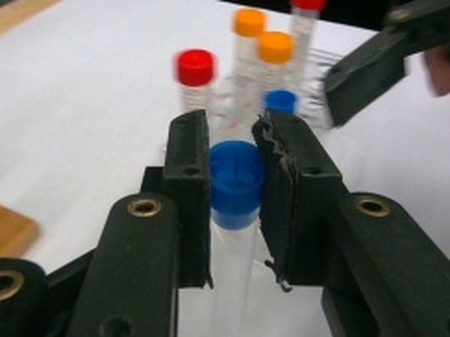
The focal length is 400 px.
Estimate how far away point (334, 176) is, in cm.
7.2
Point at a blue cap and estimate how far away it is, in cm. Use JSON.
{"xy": [236, 158], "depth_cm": 9.2}
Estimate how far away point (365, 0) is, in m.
0.86
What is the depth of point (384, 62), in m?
0.15
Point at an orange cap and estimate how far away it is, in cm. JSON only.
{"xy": [276, 43], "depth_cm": 22.8}
